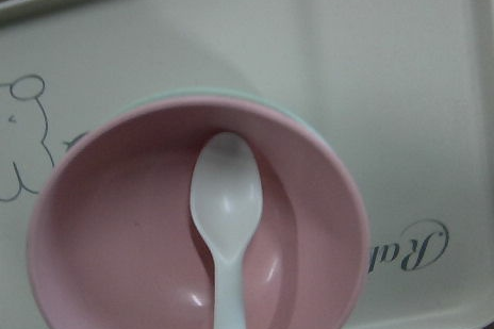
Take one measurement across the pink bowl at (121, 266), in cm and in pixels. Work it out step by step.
Real span: about 13.3 cm
Edge pixels: (31, 278), (364, 213)
Apparent span = sqrt((364 - 31)^2 + (278 - 213)^2) = 339 px
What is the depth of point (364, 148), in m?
0.252
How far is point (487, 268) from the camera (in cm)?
26.2
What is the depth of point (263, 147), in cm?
21.3
